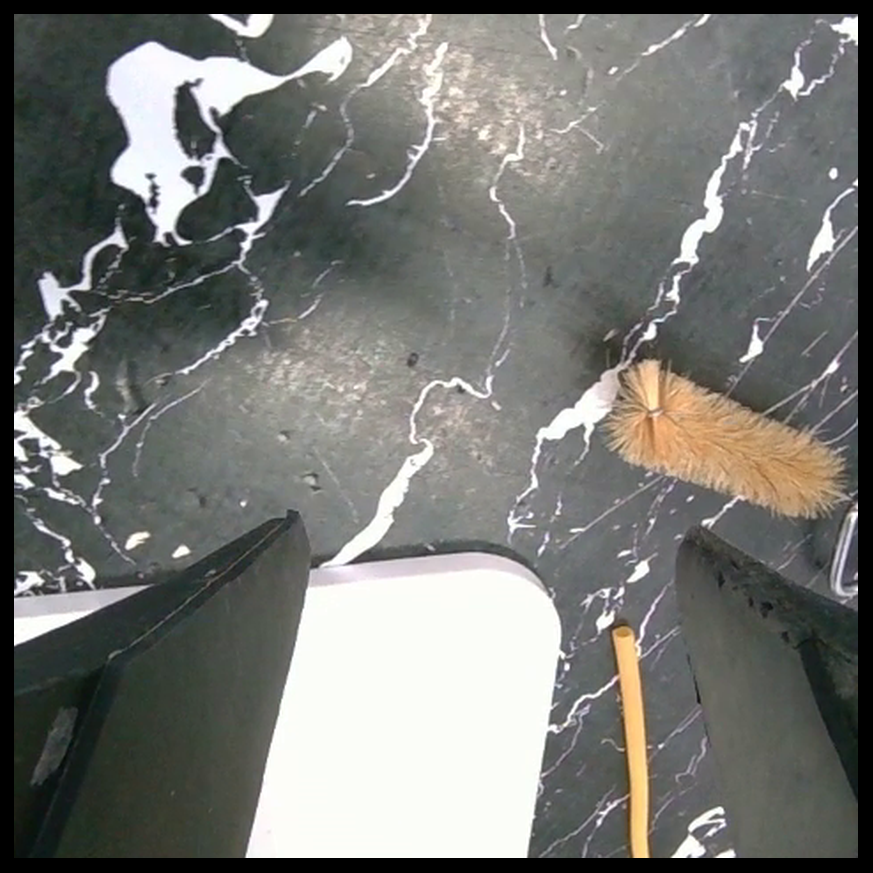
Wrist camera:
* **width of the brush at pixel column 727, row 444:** 2.4 cm.
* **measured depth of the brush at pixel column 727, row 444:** 21.0 cm.
